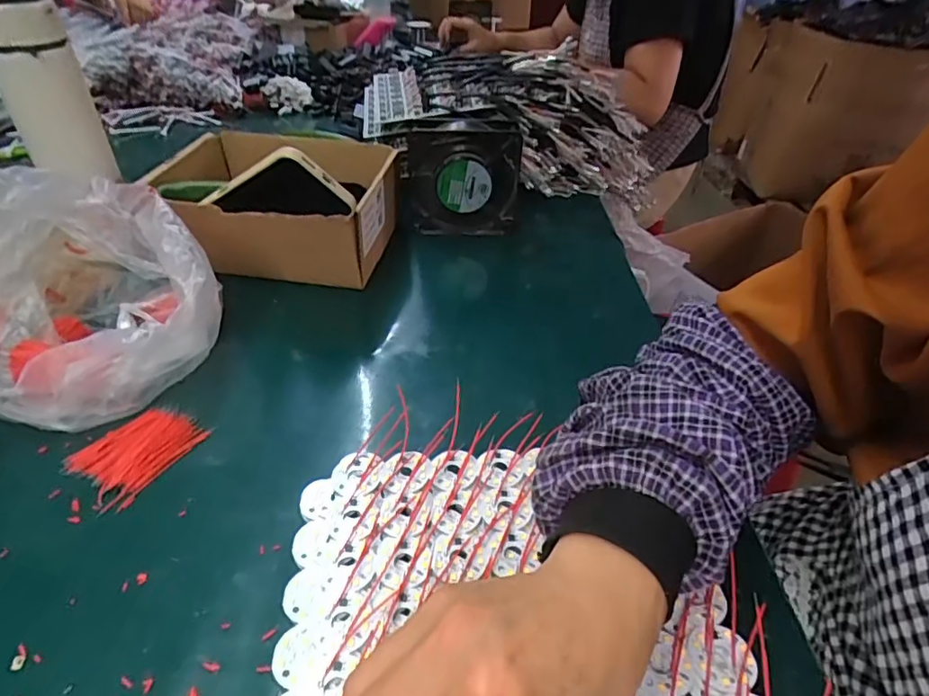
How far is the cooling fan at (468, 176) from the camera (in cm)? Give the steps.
Edges: (402, 185), (518, 185)
Real span: about 13.0 cm
Span in pixels = 518 - 402 = 116 px
Focal length: about 540 px
Distance = focal length * real span / span in pixels = 540 * 13.0 / 116 = 60.5 cm
